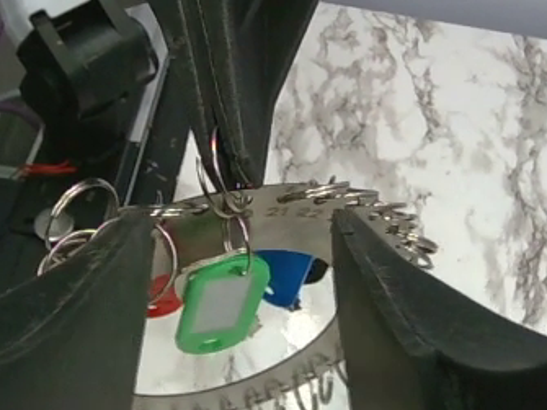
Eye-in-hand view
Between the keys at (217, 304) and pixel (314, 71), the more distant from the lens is pixel (314, 71).
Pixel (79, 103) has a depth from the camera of 44.4 cm.
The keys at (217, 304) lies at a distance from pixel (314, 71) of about 49.8 cm.
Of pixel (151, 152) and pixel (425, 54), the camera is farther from pixel (425, 54).
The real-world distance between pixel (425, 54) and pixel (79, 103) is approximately 39.1 cm.
